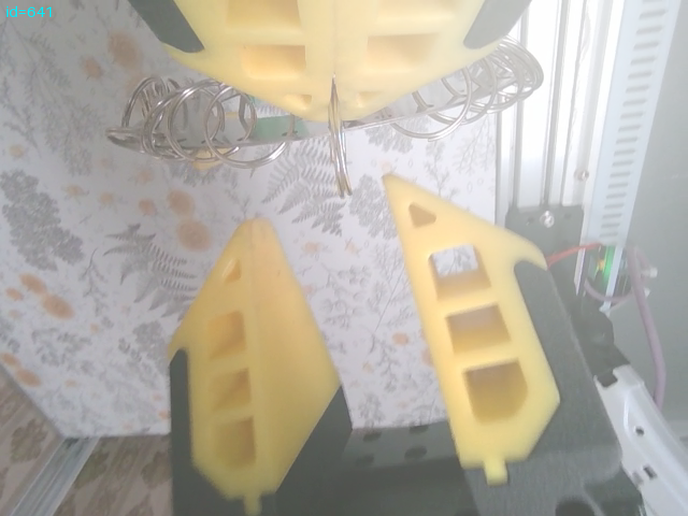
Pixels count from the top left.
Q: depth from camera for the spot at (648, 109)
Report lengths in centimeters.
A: 35.6 centimeters
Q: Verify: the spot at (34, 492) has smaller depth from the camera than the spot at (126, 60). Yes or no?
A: No
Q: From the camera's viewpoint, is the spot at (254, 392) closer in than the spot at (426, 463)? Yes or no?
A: Yes
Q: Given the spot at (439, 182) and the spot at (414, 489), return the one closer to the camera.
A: The spot at (414, 489)
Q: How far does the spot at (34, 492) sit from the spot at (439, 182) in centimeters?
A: 81.2 centimeters
